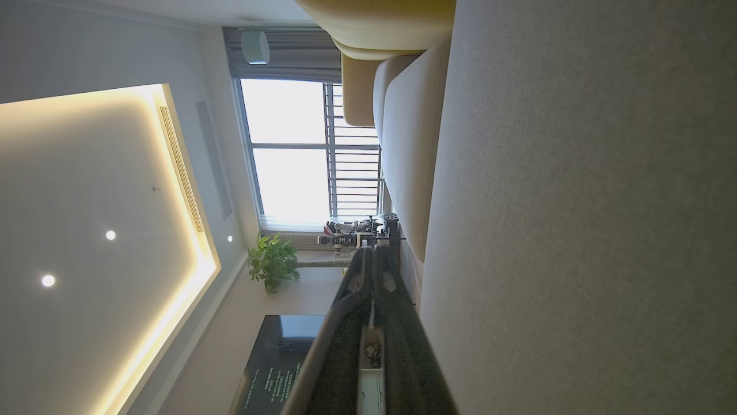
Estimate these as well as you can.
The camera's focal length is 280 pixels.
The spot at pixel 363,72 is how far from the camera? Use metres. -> 2.328 m
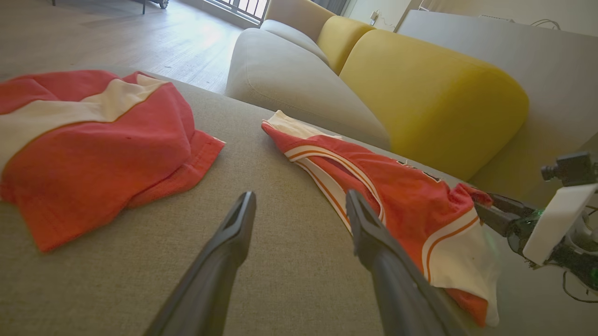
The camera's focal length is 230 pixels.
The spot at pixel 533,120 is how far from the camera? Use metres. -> 0.671 m
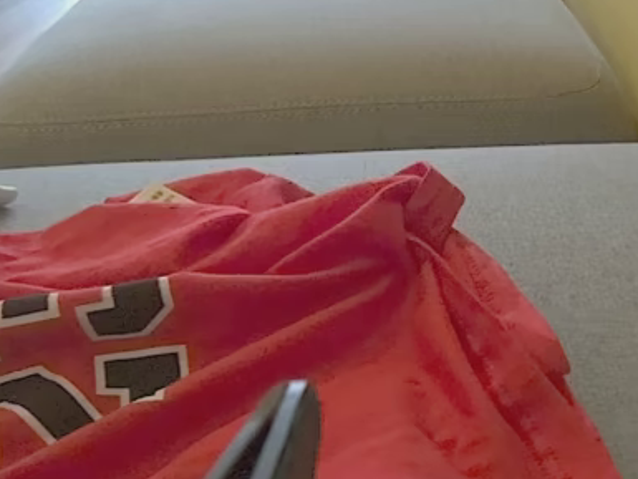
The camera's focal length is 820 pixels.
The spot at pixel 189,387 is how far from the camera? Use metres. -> 0.239 m
